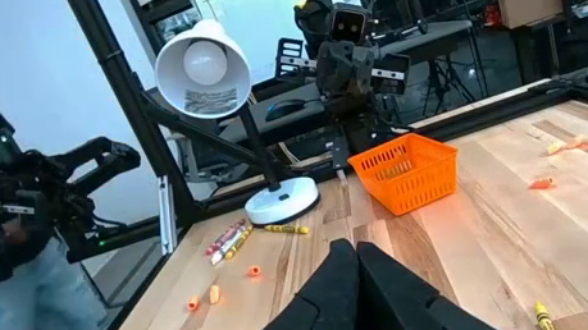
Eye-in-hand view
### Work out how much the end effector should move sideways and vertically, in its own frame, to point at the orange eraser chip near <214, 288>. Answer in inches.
Left by 5.7 in / down by 9.7 in

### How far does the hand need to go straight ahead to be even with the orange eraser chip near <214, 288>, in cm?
34.7 cm

